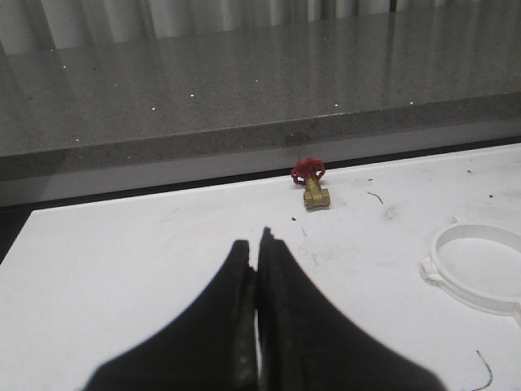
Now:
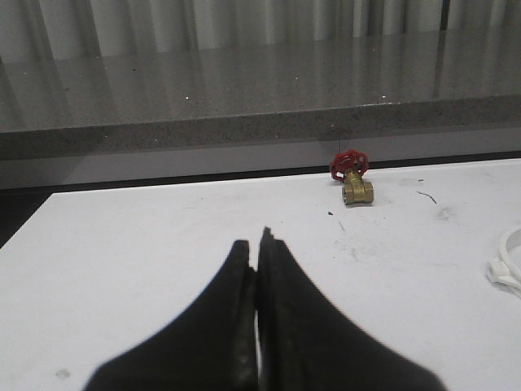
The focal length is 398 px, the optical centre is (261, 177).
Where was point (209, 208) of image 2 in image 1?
[185, 219]
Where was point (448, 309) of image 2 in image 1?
[390, 305]
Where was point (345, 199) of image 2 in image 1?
[306, 205]
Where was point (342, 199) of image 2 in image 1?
[303, 203]
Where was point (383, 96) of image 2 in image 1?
[336, 104]
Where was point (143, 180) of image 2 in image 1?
[119, 192]
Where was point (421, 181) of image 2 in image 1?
[370, 180]
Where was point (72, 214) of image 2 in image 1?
[56, 233]
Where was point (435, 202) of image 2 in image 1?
[381, 202]
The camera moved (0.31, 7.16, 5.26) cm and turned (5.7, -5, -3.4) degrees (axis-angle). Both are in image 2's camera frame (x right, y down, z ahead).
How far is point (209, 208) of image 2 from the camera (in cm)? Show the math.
In image 1: (185, 219)
Lens distortion: small
With the camera's turn undone = (185, 219) rotated by (-5.7, 5, 3.4) degrees = (216, 255)
Shift in y = 255 − 208 = 47 px
Pixels from centre = 255 − 177 = 78 px
Depth = (focal length × move down − pixels from centre × move ahead) ÷ shift = (398 × 7.16 − 78 × 5.26) ÷ 47 = (2849.68 − 410.28) ÷ 47 = 2439.4 ÷ 47 = 51.9 cm
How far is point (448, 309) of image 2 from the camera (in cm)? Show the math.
In image 1: (390, 305)
Lens distortion: small
With the camera's turn undone = (390, 305) rotated by (-5.7, 5, 3.4) degrees = (426, 365)
Shift in y = 365 − 309 = 56 px
Pixels from centre = 365 − 177 = 188 px
Depth = (focal length × move down − pixels from centre × move ahead) ÷ shift = (398 × 7.16 − 188 × 5.26) ÷ 56 = (2849.68 − 988.88) ÷ 56 = 1860.8 ÷ 56 = 33.2 cm
